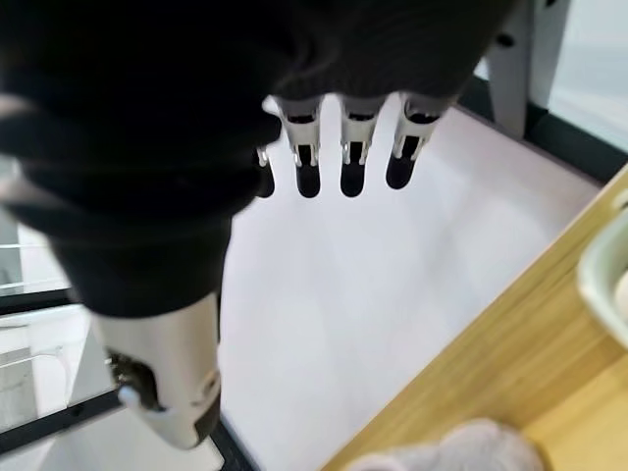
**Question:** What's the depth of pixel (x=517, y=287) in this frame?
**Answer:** 9.2 in

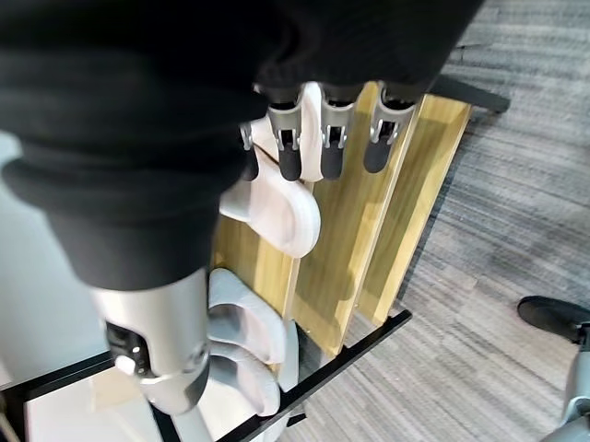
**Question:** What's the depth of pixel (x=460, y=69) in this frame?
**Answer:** 21.7 in

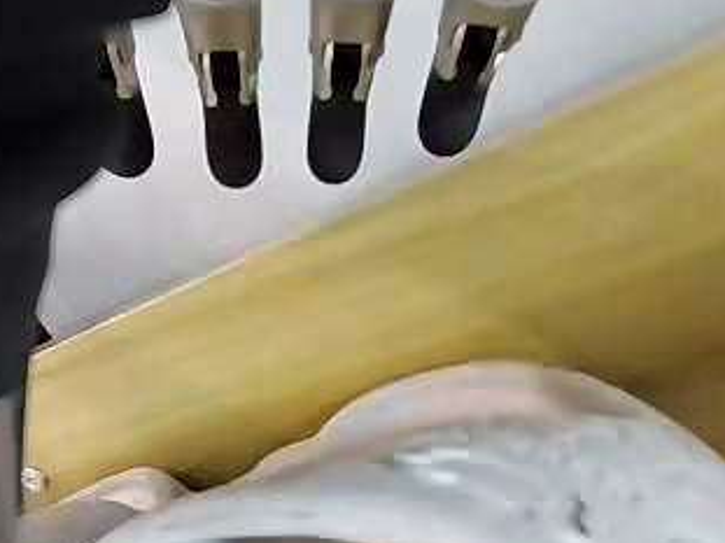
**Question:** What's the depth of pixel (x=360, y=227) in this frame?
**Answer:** 7.1 in

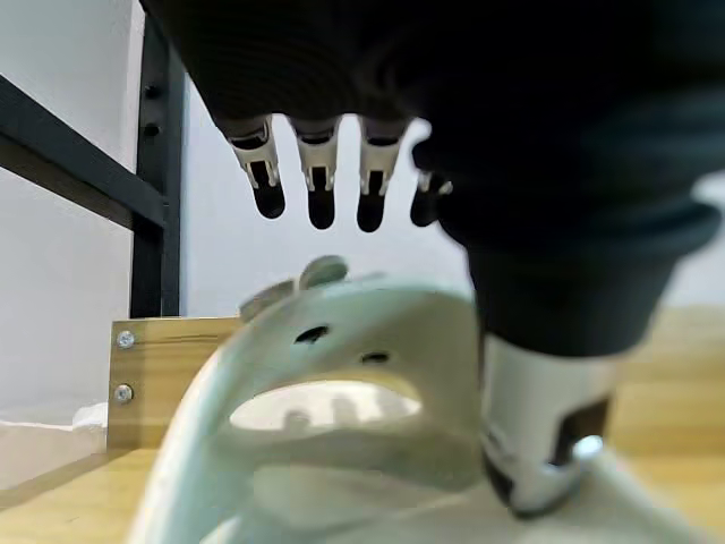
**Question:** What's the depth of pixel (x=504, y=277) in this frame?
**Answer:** 2.6 in

